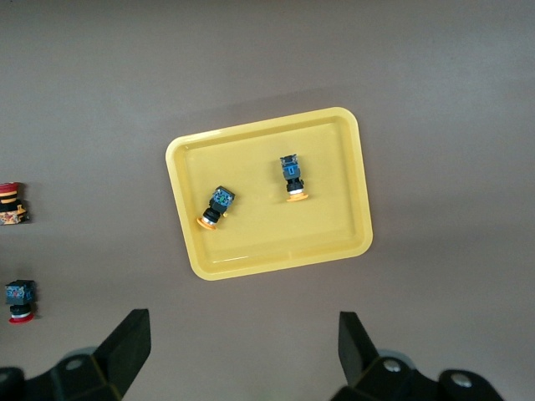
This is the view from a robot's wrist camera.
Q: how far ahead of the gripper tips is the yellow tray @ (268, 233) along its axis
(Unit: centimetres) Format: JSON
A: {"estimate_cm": 43.8}
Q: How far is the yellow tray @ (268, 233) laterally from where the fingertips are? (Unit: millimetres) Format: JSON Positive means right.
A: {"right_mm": 13}
